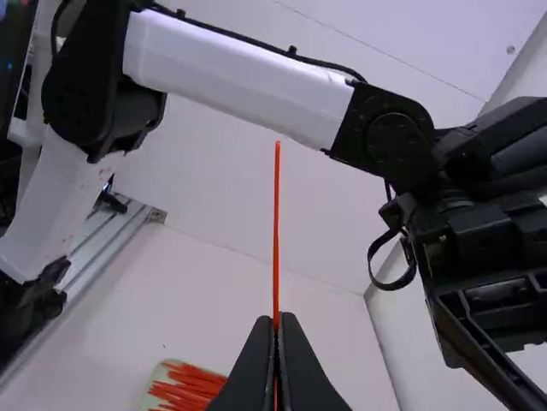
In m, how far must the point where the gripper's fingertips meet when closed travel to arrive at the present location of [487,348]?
0.118

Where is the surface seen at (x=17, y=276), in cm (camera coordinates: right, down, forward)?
(-28.4, 7.4, 36.6)

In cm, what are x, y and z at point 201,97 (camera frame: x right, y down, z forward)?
(-5.7, -8.7, 26.1)

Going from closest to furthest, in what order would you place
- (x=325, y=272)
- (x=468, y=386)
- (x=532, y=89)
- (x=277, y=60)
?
(x=277, y=60), (x=468, y=386), (x=532, y=89), (x=325, y=272)

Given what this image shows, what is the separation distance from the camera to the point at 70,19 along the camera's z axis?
0.264m

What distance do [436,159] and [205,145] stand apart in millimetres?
675

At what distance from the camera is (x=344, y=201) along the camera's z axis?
878mm

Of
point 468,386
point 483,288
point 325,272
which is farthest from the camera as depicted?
point 325,272

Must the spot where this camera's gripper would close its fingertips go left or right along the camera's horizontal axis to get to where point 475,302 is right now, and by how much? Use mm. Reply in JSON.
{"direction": "right", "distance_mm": 102}

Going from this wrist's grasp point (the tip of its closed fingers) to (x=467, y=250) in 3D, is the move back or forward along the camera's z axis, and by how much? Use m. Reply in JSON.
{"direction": "forward", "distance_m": 0.079}

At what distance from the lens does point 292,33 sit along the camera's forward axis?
721mm

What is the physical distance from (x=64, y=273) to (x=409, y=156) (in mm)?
434

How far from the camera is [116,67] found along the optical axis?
25.5cm

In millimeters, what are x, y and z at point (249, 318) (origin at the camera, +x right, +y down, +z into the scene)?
(-56, 239, 733)

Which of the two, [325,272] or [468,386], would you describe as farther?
[325,272]

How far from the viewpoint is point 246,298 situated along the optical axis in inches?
31.00

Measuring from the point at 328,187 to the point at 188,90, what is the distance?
2.090 feet

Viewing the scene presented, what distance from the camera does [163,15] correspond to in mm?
253

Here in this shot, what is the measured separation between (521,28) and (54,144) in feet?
2.927

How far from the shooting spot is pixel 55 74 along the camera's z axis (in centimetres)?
26.2

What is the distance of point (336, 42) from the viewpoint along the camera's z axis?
0.726 metres

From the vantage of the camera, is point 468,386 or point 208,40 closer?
point 208,40

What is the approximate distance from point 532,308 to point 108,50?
31.3cm

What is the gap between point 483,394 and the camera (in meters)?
0.554

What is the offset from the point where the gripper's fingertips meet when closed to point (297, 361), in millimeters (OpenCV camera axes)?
(4, -5, -30)

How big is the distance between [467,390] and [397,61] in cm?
66.8

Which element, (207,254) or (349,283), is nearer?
(207,254)
